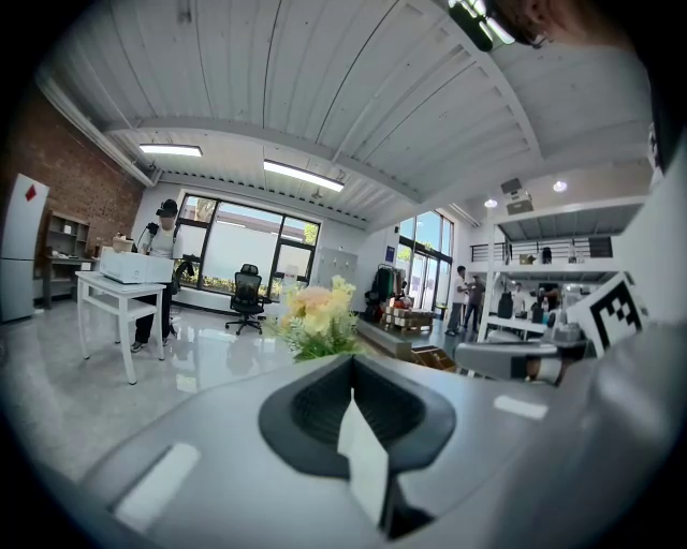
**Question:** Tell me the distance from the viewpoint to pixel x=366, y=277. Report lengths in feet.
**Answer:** 14.1 feet, roughly.

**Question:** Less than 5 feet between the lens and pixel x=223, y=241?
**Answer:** nope

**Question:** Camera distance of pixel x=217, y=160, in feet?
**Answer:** It's about 6.8 feet away.

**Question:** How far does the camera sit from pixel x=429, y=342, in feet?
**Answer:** That's 9.0 feet.

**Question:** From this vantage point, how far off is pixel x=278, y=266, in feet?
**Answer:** I'd say 12.2 feet.

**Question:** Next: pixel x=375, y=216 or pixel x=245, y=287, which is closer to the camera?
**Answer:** Looks like pixel x=245, y=287.

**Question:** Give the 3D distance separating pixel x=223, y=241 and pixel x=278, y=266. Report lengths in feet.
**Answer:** My estimate is 4.7 feet.

